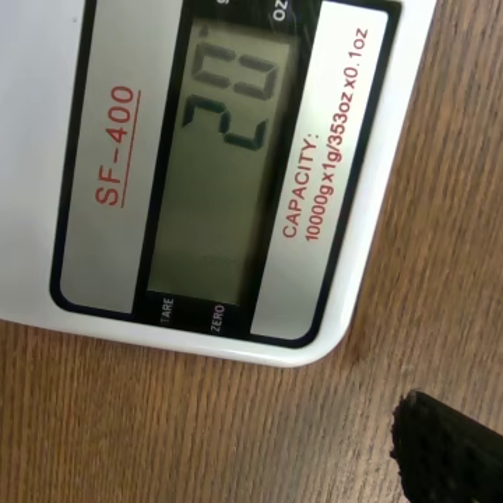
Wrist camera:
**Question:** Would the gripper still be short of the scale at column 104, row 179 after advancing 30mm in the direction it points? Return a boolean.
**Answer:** False

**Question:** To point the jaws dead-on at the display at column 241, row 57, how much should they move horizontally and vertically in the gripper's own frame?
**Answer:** The in-plane displacement from the gripper axis to the display at column 241, row 57 amounts to 10mm to the right and 68mm up.

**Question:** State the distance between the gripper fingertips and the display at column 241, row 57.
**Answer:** Straight-line range from the fingertips to the display at column 241, row 57: 71mm.

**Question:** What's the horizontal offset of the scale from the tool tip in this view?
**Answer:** To line the gripper up with the scale, it needs to move 16mm to the left.

